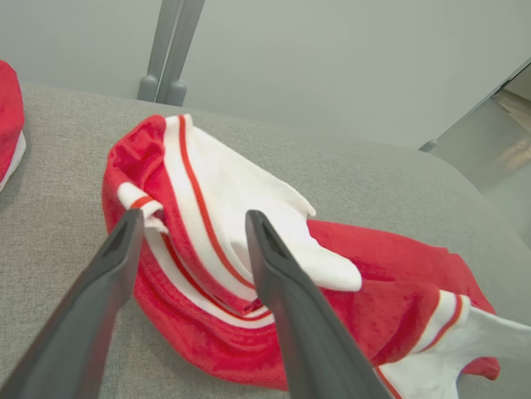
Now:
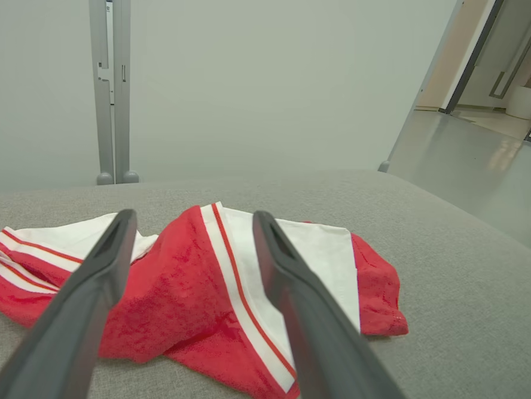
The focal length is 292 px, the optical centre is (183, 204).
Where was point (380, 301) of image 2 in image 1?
hidden
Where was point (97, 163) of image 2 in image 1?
[146, 61]
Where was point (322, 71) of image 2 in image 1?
[431, 22]
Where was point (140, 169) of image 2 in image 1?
[190, 82]
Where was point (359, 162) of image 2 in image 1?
[409, 134]
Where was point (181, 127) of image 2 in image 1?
[254, 44]
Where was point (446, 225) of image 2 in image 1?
[506, 249]
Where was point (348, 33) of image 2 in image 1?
out of view
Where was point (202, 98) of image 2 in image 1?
[291, 14]
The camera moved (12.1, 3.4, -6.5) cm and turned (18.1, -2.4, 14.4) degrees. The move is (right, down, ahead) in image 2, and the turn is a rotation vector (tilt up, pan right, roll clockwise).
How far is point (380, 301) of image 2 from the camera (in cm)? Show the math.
Same point in image 1: hidden, so can't triangulate
Depth ~ 26.0 cm
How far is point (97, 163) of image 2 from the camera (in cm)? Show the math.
Same point in image 1: (146, 61)
Lens distortion: small
Without the rotation = (146, 61) rotated by (-18.1, 2.4, -14.4) degrees = (141, 173)
Disparity in x = 141 - 97 = 44 px
Pixels from centre = 141 - 183 = -42 px
Depth = (focal length * move right - pixels from centre * move ahead) / disparity = (292 * 12.1 - (-42) * (-6.5)) / 44 = (3533.2 - 273) / 44 = 3260.2 / 44 = 74.1 cm
